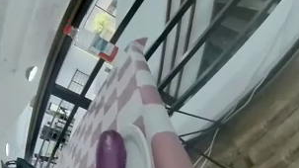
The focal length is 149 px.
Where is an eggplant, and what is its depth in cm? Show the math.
Position in the image: (110, 151)
Endpoints: (96, 154), (125, 154)
Size in pixels = 125 - 96 = 29 px
Real size ≈ 4.7 cm
Distance = focal length × real size / size in pixels = 149 × 4.7 / 29 = 24.1 cm
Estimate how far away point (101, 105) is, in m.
0.574
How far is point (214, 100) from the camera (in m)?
0.951
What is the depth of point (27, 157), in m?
1.211
